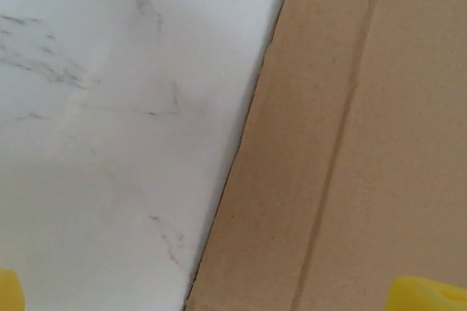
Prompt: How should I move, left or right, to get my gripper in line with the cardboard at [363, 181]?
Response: right

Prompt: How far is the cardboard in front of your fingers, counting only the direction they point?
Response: I'd say 8.7cm.

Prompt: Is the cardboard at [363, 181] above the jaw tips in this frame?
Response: Yes.

